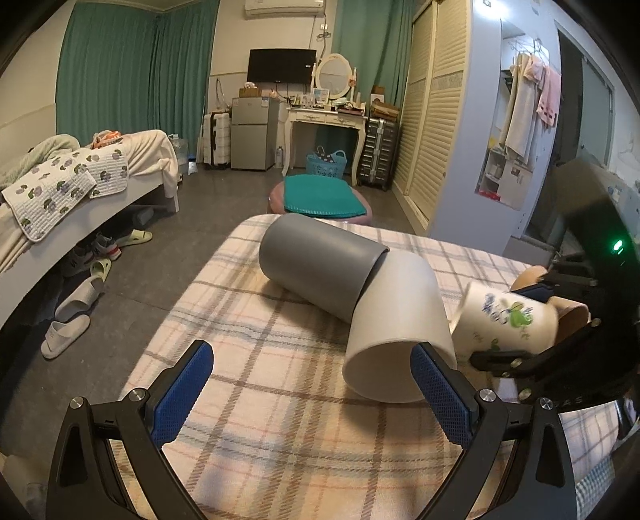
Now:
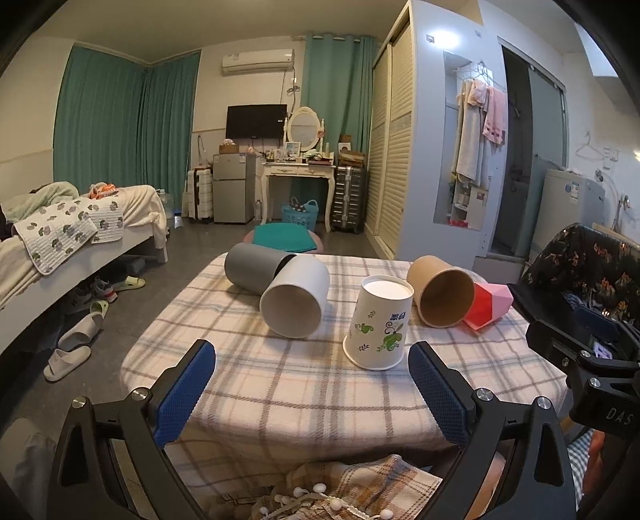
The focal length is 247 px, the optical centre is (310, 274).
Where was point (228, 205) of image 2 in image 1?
[247, 150]
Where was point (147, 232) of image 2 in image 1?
[155, 181]
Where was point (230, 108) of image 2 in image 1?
[253, 51]
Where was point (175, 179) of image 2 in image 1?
[190, 123]
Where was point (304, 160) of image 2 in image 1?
[333, 108]
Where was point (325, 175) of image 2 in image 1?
[355, 126]
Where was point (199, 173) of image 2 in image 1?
[216, 117]
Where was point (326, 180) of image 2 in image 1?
[356, 131]
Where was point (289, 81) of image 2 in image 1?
[319, 27]
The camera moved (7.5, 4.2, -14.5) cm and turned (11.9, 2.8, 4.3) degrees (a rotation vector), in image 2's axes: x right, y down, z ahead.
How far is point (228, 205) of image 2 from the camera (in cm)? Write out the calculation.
Same point in image 1: (247, 150)
Lens distortion: too large to triangulate
Estimated depth ≈ 259.4 cm
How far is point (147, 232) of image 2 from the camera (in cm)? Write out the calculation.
Same point in image 1: (155, 181)
Lens distortion: too large to triangulate
Estimated depth ≈ 134.5 cm
